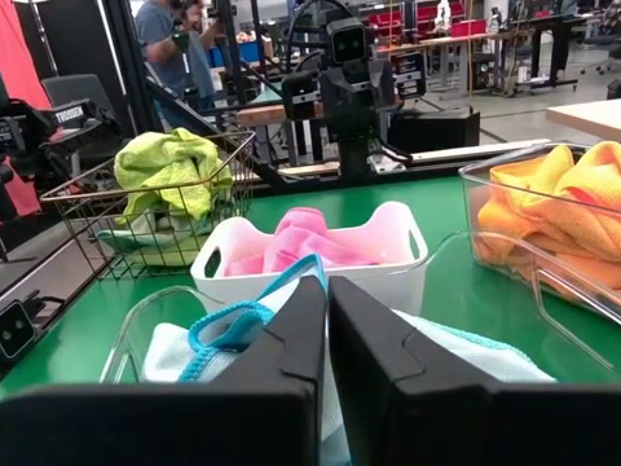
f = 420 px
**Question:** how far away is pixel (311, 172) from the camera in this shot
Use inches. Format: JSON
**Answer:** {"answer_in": 32.9}

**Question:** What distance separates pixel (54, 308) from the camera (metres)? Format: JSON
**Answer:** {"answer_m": 0.480}

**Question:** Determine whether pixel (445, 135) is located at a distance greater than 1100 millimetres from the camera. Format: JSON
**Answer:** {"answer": true}

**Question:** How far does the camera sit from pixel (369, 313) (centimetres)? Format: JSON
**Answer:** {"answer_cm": 8.3}

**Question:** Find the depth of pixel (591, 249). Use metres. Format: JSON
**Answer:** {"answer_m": 0.356}

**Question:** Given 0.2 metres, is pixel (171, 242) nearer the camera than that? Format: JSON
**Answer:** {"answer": false}

